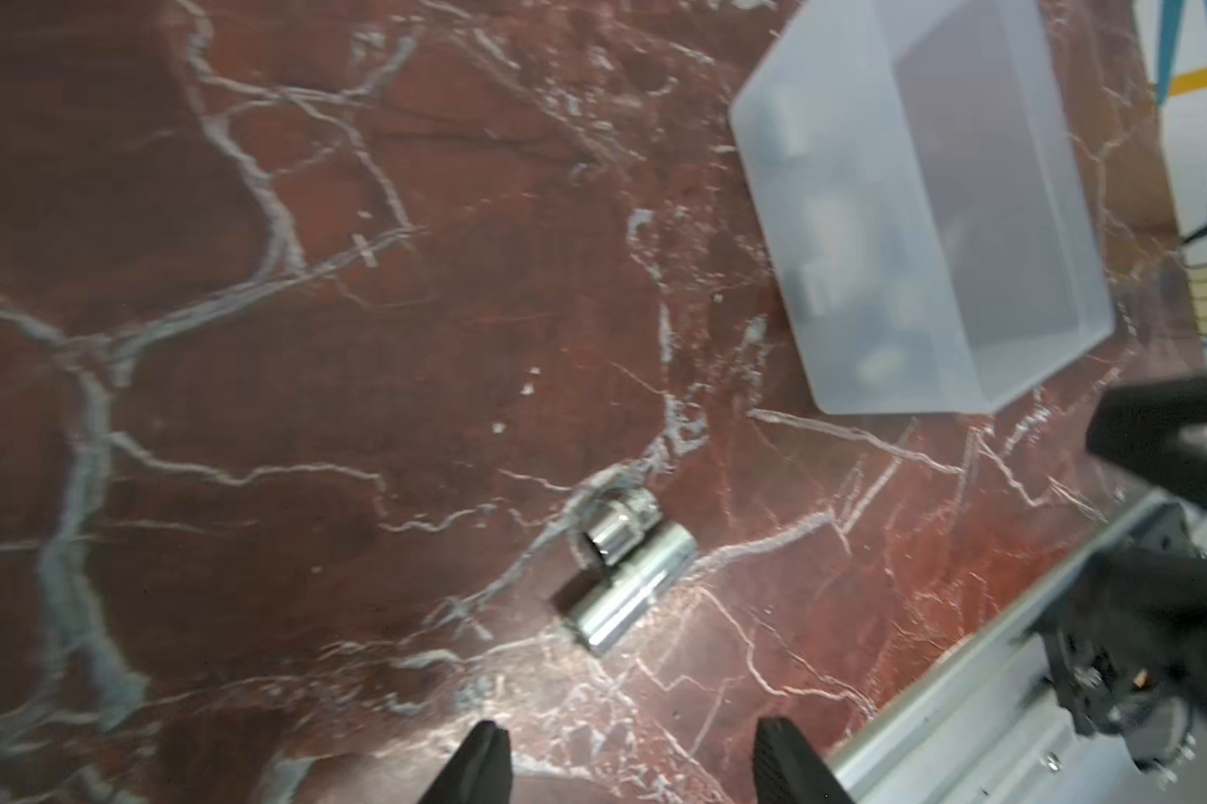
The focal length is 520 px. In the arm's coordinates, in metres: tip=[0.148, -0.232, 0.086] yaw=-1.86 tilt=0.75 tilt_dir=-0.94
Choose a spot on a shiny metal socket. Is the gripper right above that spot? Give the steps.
Shiny metal socket: at (656, 565)
Where the gripper would land: (508, 642)
Error right in the picture ~ 0.045 m
Error up in the picture ~ 0.022 m
Picture right, in the arm's axes = (cos(yaw), sin(yaw)) = (cos(-1.86), sin(-1.86)) = (-0.285, -0.958)
Picture up, in the arm's axes = (-sin(yaw), cos(yaw)) = (0.958, -0.285)
Move = error right * picture right + error up * picture up = 0.045 * (-0.285, -0.958) + 0.022 * (0.958, -0.285) = (0.008, -0.049) m
New position = tip + move = (0.148, -0.232) + (0.008, -0.049) = (0.156, -0.281) m
Length of the move = sqrt(0.008**2 + (-0.049)**2) = 0.050 m
Lined up (within 0.02 m)? 0.050 >= 0.02, so no
